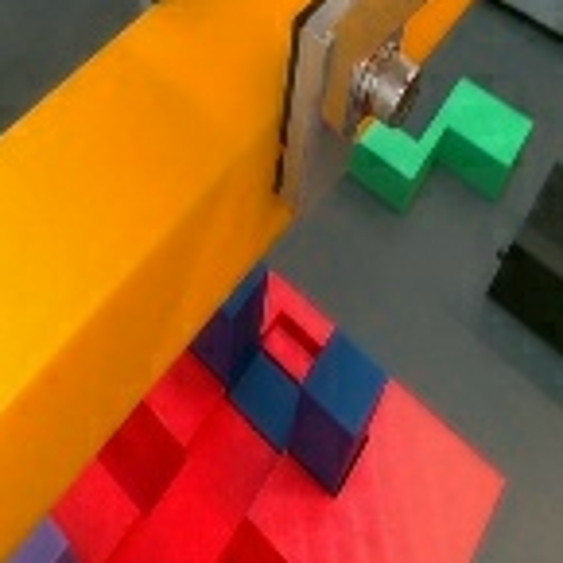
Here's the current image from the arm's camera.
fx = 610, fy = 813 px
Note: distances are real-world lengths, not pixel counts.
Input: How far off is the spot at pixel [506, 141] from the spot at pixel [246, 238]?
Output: 14.8 inches.
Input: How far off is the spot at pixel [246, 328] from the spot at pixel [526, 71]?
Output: 14.4 inches.
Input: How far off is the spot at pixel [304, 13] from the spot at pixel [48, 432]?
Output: 3.1 inches.
